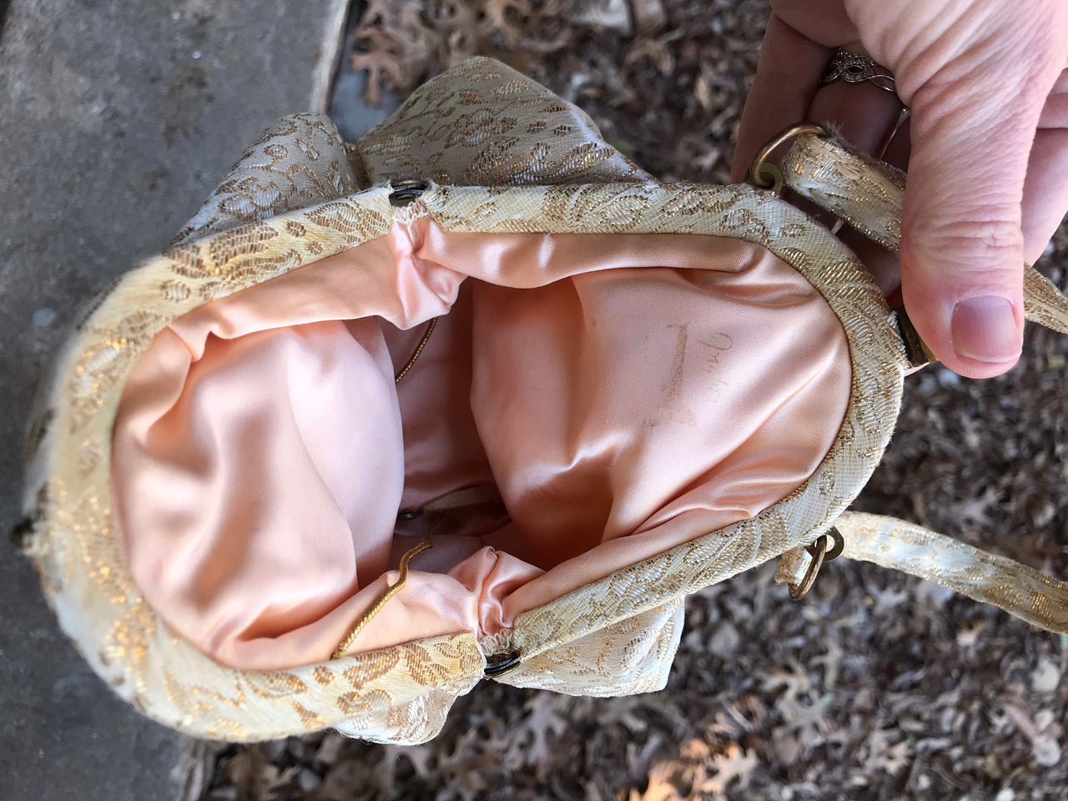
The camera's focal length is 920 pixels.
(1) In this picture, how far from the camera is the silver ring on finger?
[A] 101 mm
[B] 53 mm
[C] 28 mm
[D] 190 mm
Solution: D
